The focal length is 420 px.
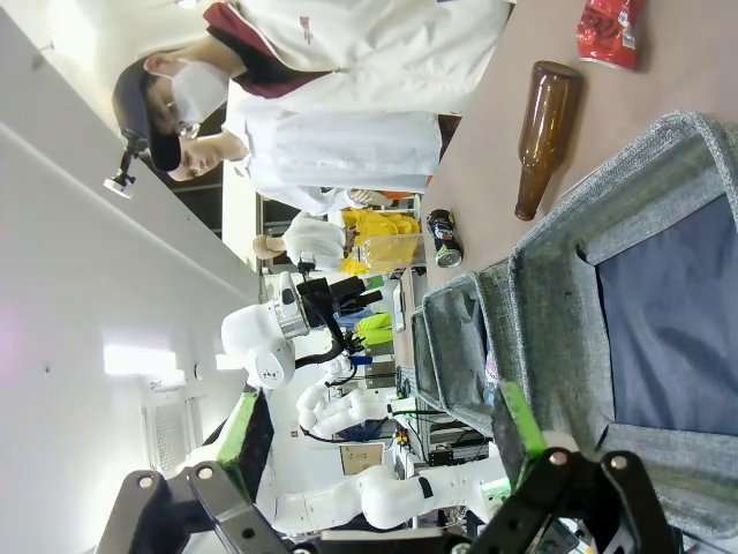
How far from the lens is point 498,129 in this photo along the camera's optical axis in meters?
0.605

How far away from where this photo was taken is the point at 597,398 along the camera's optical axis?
0.373m

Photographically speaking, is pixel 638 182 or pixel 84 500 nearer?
pixel 638 182

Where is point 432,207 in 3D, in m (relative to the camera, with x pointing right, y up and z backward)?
(0.172, 0.211, -1.115)

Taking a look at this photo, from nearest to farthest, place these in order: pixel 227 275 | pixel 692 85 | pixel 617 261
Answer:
pixel 692 85
pixel 617 261
pixel 227 275

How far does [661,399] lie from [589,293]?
0.139m

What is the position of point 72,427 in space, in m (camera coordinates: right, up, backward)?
(-1.549, -0.742, -1.699)

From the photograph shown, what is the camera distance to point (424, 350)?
1076 mm

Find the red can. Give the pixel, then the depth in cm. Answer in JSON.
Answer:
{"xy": [610, 30], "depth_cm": 25.0}

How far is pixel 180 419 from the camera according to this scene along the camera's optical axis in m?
2.953

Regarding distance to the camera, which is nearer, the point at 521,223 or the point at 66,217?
the point at 521,223

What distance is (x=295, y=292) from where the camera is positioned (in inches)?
31.31

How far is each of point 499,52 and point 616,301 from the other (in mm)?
423

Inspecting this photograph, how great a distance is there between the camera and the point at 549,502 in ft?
0.247

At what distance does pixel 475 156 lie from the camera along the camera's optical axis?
2.399ft

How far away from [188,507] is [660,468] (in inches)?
13.83

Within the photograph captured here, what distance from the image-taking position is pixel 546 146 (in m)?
0.403

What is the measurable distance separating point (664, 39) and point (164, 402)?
3.250 metres
